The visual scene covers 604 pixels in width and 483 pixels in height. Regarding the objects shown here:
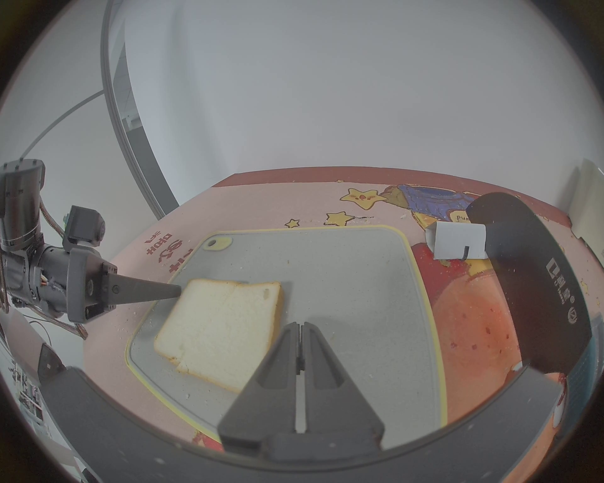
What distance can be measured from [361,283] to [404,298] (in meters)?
0.034

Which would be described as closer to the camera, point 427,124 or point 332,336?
point 332,336

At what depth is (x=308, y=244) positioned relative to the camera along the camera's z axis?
0.169 meters

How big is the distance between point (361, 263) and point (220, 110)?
63.2 centimetres

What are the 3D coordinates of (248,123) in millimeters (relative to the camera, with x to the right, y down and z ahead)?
(-159, -359, 414)

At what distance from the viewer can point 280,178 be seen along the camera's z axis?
38.5 cm

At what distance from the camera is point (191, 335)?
0.093 m

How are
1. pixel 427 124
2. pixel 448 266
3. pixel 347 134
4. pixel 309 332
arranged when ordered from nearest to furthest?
1. pixel 309 332
2. pixel 448 266
3. pixel 427 124
4. pixel 347 134

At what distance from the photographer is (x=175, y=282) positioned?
0.524 ft

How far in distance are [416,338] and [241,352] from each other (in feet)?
0.347

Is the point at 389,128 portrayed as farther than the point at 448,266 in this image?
Yes

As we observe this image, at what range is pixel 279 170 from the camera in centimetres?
45.0

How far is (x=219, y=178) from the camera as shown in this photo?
63.3 centimetres

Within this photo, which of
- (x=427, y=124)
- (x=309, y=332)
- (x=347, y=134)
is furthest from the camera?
(x=347, y=134)

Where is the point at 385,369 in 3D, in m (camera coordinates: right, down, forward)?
(0.047, 0.072, 0.071)

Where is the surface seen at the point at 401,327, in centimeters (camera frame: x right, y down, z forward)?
(6.4, 5.4, 8.6)

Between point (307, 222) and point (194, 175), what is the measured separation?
82.3 cm

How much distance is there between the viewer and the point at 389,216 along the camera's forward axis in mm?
183

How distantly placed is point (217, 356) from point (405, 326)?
119mm

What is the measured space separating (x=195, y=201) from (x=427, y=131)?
596 millimetres

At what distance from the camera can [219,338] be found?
3.50 inches

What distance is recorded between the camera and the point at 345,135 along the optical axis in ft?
1.061

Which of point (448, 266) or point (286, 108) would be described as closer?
point (448, 266)
